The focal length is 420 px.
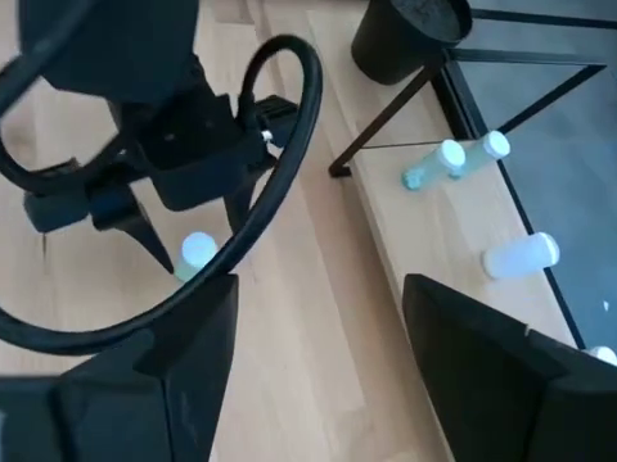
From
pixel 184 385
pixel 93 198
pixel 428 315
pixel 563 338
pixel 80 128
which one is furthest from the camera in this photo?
pixel 563 338

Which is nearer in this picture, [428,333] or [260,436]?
[428,333]

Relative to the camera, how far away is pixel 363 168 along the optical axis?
0.415 m

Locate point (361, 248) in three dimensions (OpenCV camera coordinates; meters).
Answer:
(0.054, 0.018, 0.438)

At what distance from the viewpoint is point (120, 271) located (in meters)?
0.330

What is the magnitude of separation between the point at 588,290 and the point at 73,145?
218.9 centimetres

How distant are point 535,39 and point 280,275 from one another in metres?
2.761

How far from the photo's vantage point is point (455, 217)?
0.445 m

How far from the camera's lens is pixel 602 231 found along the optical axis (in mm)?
2144

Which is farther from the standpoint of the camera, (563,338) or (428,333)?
(563,338)

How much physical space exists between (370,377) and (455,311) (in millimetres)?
331

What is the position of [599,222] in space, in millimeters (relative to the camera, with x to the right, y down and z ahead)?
(1433, -41, 2159)

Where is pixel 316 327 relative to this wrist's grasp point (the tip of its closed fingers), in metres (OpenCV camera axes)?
(0.005, 0.071, 0.278)

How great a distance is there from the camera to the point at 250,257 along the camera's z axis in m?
0.383

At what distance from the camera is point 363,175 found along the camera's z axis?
41.3cm

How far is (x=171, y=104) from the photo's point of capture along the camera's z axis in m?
0.210

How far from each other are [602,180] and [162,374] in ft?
8.992

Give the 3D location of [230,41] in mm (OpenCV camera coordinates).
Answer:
(-87, -211, 457)

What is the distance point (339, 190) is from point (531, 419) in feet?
1.291

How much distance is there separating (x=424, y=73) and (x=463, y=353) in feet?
1.001

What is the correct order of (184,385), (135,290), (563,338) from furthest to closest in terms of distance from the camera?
(563,338)
(135,290)
(184,385)

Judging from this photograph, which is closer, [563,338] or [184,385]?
[184,385]

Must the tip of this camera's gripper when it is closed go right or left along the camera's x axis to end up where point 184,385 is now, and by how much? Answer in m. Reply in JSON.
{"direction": "left", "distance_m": 0.024}

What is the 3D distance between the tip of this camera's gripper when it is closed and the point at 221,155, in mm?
115

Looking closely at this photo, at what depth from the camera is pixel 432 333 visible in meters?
0.091

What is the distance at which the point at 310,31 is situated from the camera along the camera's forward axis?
51.3cm

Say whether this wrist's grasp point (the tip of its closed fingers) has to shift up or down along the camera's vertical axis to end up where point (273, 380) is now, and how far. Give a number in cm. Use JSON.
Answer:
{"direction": "down", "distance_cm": 10.9}
